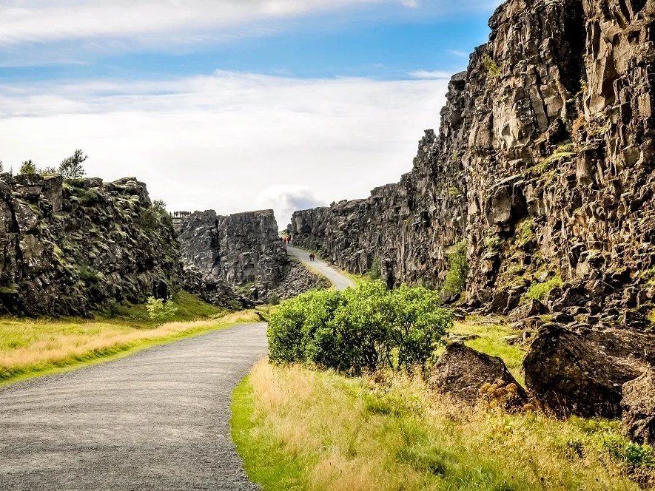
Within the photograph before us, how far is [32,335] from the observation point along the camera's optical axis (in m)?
35.5

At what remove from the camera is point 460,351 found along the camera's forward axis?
64.2 feet

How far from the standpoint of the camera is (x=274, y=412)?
16103 mm

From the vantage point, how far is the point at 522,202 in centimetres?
6585

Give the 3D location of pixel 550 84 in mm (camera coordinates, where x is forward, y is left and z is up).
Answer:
(65207, -26707, 19303)

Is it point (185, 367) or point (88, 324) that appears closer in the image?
point (185, 367)

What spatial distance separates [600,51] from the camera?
176 ft

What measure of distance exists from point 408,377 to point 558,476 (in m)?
10.9

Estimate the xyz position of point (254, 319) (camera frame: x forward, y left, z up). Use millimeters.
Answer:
(70431, 9574, -9715)

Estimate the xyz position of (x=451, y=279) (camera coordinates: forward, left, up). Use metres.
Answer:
(78.39, -17.86, -4.87)

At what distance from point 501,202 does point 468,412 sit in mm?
54897

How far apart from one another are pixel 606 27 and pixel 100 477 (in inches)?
2315

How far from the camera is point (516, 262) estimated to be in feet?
208

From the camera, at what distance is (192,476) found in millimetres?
11171

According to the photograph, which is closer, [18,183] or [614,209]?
[614,209]

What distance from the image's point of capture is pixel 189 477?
11.1 m

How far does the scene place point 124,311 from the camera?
68.2 meters

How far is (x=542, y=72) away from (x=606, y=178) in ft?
72.0

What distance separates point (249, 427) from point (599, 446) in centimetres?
928

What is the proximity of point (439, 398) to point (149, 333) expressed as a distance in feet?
103

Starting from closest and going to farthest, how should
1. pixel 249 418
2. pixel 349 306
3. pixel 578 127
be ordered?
1. pixel 249 418
2. pixel 349 306
3. pixel 578 127

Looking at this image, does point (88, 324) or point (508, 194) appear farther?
point (508, 194)

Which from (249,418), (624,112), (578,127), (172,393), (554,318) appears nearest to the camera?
(249,418)
